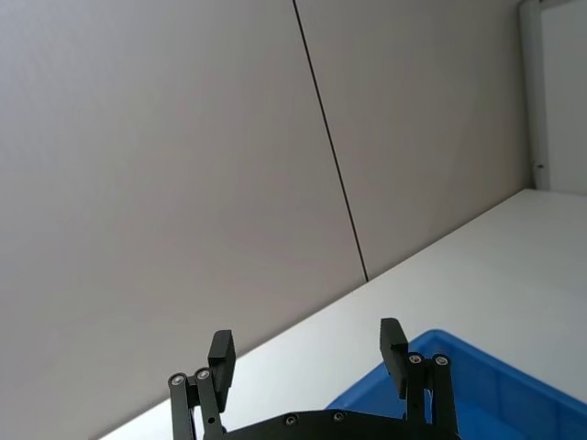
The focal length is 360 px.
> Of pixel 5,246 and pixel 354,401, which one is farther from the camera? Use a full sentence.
As for pixel 354,401 and pixel 5,246, the farther away is pixel 5,246.
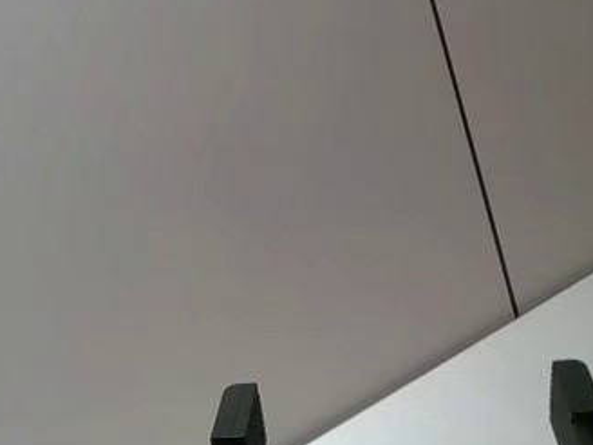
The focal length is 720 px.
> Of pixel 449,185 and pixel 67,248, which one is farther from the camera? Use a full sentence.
As for pixel 67,248 and pixel 449,185, the farther away is pixel 449,185.
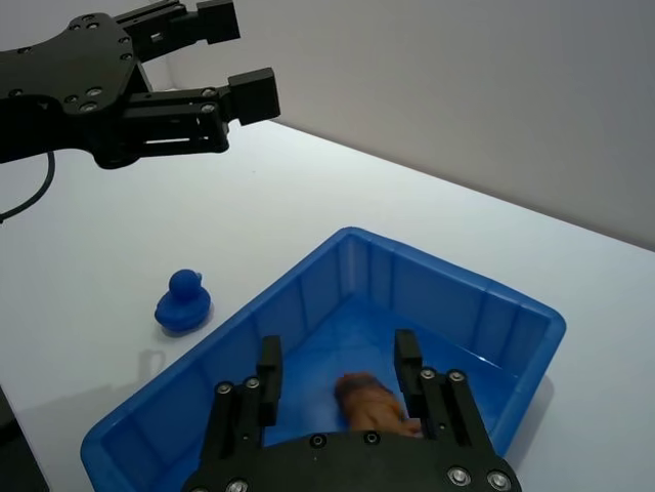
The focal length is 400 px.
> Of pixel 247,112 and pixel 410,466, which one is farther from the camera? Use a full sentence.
As for pixel 410,466 and pixel 247,112, the farther away is pixel 247,112.
